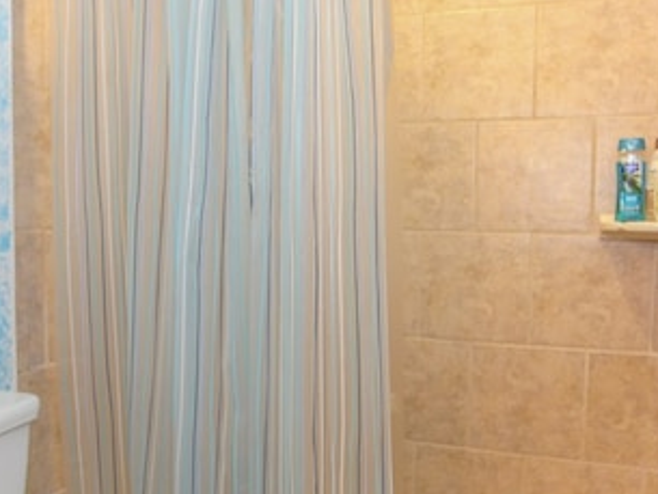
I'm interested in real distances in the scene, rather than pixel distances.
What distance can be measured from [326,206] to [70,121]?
25.8 inches

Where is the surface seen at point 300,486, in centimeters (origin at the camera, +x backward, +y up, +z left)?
(-126, -49, 6)

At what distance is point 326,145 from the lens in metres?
1.23

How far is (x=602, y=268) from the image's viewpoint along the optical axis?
1815 millimetres

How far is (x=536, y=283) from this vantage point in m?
1.87

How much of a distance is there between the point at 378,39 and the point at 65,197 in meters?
0.79

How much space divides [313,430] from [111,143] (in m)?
0.77

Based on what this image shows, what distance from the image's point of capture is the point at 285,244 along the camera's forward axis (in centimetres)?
125

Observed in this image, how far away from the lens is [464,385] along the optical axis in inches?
76.4

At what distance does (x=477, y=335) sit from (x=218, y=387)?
92cm

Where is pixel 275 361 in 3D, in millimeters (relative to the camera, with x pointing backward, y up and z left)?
(-1271, -235, 110)

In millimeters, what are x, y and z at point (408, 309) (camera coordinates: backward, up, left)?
(-2014, -205, -255)

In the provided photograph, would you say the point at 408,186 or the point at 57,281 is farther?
the point at 408,186

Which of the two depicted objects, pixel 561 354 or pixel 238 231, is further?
pixel 561 354

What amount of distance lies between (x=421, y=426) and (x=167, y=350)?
3.20 ft

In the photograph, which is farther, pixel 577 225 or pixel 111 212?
pixel 577 225

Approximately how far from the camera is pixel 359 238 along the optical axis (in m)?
1.22

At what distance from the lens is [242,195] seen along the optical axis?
1.29m

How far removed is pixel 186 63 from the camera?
131cm

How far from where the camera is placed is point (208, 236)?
51.8 inches

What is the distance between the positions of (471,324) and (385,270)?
81cm
